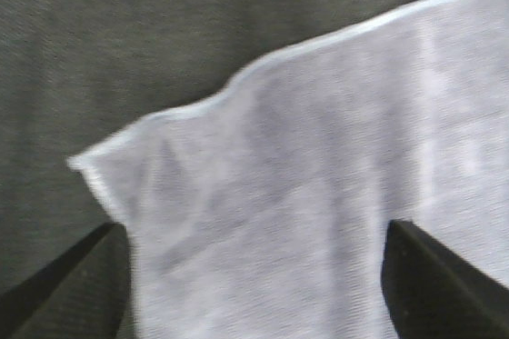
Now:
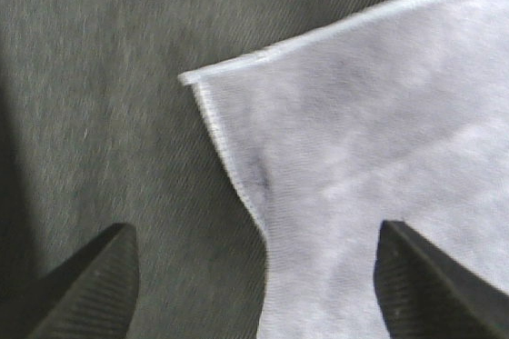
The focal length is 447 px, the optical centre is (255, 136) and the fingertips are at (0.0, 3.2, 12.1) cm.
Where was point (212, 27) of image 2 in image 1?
[143, 65]
